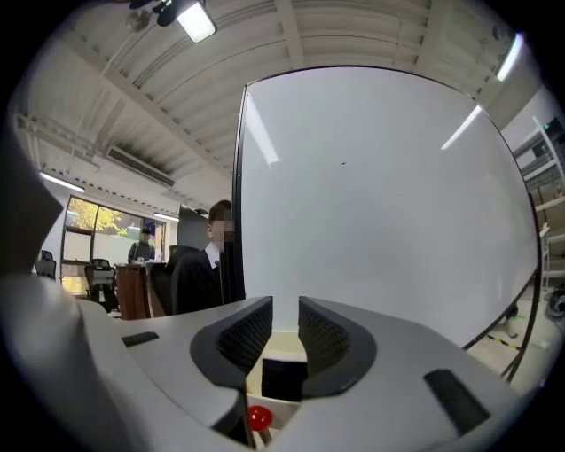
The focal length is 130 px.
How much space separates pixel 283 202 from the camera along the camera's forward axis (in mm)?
221

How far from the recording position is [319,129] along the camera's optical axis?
22.8 cm

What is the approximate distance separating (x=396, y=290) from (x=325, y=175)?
0.21 meters

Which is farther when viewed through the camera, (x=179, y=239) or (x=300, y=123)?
(x=179, y=239)

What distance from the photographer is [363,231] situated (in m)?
0.18

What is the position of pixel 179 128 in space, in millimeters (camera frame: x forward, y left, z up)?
(1274, 1360, 1293)

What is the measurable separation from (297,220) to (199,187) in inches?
113.81

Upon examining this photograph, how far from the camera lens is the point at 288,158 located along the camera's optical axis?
0.767 ft

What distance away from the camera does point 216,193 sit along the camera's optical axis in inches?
107.46

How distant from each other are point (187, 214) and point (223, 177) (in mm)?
1371

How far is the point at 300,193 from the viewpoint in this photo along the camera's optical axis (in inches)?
8.53

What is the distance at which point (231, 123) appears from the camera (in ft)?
4.73

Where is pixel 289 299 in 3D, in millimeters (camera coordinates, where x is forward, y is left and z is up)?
(191, -11, -113)

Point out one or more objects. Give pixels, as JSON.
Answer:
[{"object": "red knob", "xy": [258, 416]}, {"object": "box", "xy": [281, 340]}, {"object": "dark block eraser", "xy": [283, 379]}]

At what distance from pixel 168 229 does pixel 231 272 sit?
3.87 m

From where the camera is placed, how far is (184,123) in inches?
48.97

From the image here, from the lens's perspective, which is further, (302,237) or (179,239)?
(179,239)

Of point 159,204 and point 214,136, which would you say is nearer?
point 214,136
